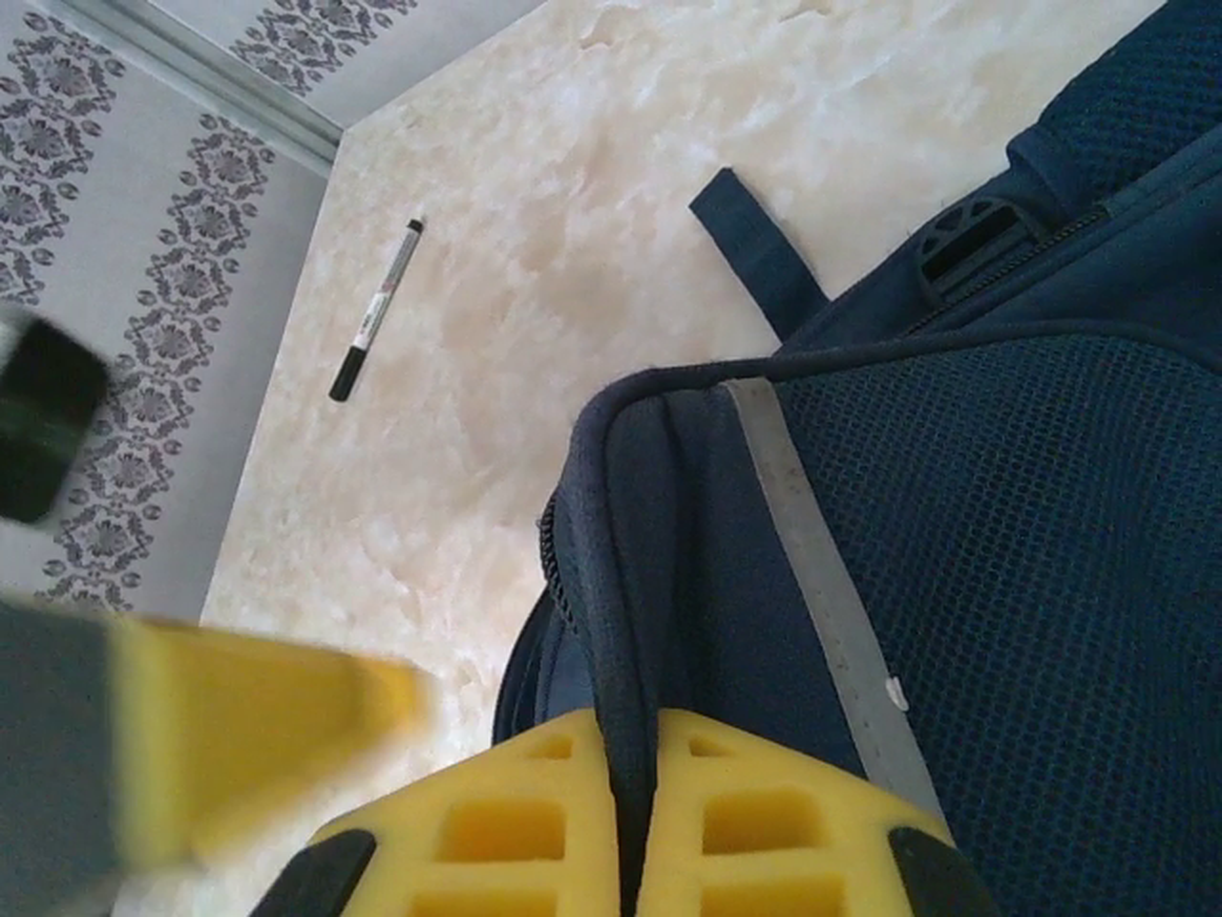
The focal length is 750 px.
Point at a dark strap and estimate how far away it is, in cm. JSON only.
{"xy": [755, 239], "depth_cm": 31.9}
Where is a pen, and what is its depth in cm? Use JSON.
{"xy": [377, 310], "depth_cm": 54.4}
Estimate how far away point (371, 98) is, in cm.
67.6
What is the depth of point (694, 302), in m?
0.34
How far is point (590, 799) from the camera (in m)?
0.07
